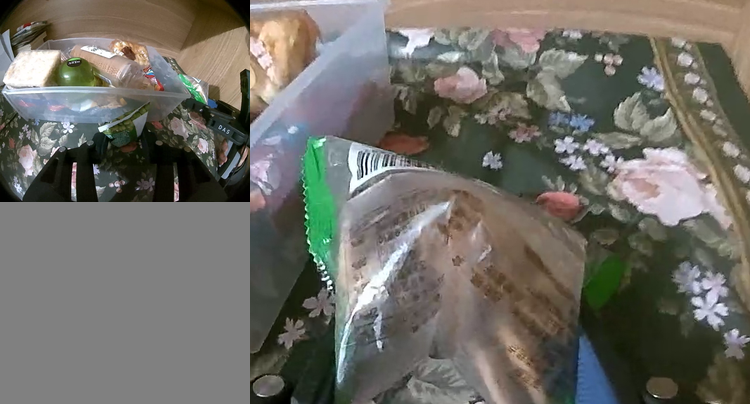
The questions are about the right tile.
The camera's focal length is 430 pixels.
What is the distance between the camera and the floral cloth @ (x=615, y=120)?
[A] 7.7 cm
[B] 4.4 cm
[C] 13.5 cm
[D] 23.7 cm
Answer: D
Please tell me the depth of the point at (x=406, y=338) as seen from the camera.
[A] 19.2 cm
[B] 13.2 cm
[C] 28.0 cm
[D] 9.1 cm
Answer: D
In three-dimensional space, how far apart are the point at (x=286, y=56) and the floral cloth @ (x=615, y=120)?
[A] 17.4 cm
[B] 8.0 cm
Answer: A
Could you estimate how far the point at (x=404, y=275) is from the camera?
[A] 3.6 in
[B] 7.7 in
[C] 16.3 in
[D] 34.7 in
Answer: A
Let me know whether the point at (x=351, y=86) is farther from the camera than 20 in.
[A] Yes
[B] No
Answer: B
